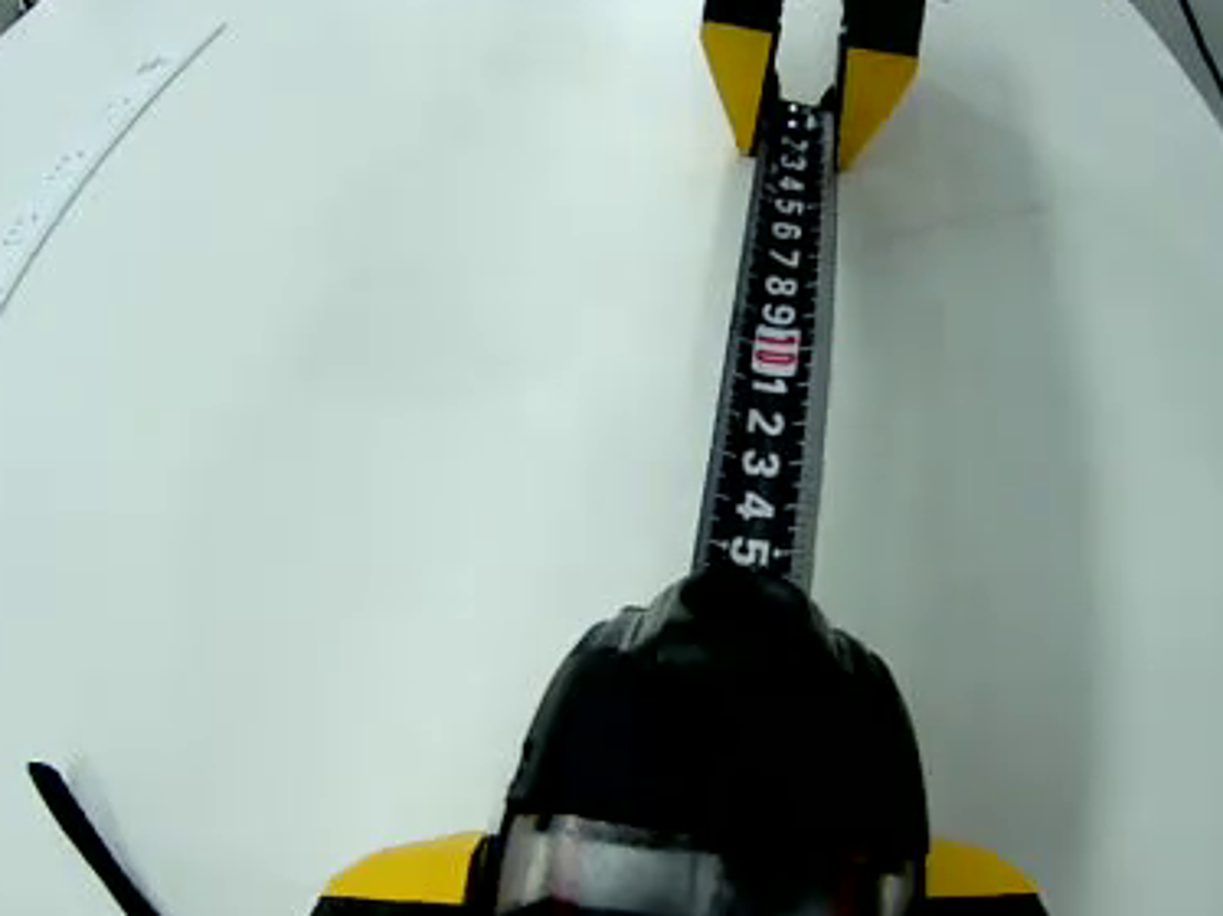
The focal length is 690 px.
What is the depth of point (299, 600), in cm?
14.1
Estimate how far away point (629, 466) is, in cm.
16.0
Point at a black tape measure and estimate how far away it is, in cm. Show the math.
Pixel: (776, 374)
Endpoints: (731, 334), (825, 348)
Size in pixels = sqrt((825 - 731)^2 + (348 - 334)^2) = 95 px
Actual size: about 2.2 cm
Distance from the camera = focal length * actual size / size in pixels = 690 * 2.2 / 95 = 16.0 cm
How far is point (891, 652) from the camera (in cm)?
14.9
